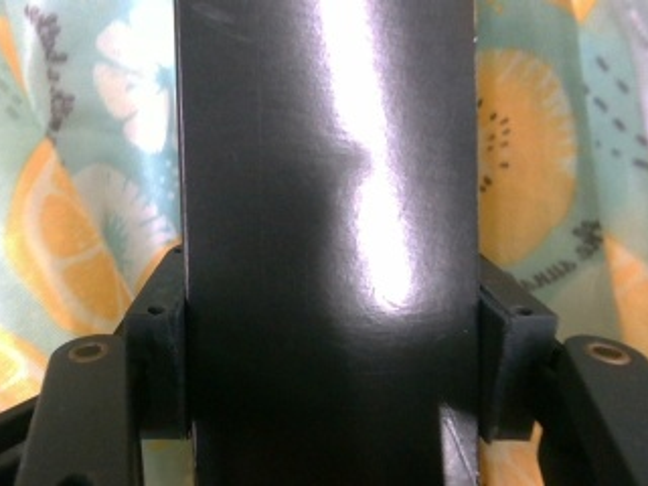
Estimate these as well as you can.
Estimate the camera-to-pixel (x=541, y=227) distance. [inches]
About 5.2 inches.
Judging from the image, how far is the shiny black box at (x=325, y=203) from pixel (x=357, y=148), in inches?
About 0.4 inches.
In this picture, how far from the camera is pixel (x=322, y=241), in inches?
About 3.0 inches.
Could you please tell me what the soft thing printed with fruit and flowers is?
A patterned cloth
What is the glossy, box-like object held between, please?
The two gripper fingers
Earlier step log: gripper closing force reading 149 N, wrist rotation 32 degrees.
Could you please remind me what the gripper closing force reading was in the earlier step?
The gripper closing force reading was 149 N.
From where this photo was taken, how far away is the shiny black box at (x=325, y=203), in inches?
About 3.0 inches.
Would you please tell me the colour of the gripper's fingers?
The gripper's fingers are black.
